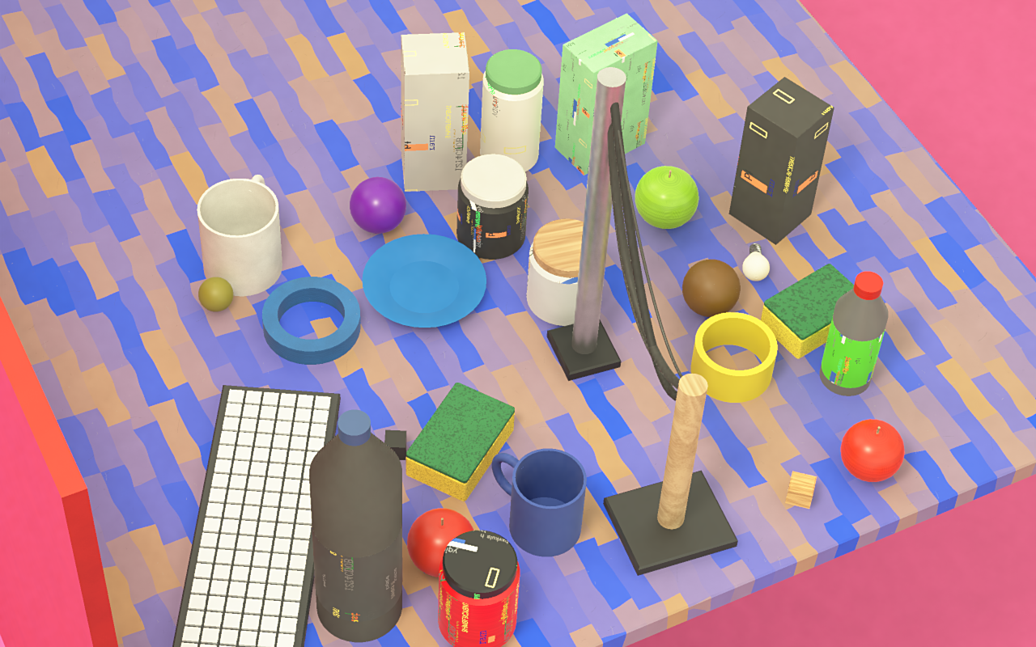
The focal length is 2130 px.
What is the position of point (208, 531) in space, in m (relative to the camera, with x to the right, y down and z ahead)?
(-0.323, 0.217, 2.218)

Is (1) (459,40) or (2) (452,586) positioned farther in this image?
(1) (459,40)

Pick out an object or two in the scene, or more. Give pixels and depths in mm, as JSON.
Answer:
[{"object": "ball", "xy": [215, 293], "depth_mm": 2400}]

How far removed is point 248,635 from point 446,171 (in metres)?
0.664

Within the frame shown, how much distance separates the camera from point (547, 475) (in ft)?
7.369

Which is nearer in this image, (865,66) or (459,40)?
(459,40)

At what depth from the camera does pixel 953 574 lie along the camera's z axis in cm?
308.3

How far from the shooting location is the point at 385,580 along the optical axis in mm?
2089

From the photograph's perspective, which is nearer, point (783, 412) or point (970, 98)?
point (783, 412)

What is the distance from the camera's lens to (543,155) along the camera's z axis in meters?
2.610

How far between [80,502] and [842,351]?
3.352 ft

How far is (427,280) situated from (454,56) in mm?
260

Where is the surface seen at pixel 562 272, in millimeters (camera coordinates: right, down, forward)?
(50, -56, 2365)

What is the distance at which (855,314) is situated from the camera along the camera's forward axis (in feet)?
7.533

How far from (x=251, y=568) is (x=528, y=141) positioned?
65.3 cm

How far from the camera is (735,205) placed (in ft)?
8.334

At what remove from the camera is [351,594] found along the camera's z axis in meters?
2.088

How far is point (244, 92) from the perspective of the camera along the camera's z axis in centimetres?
265.9
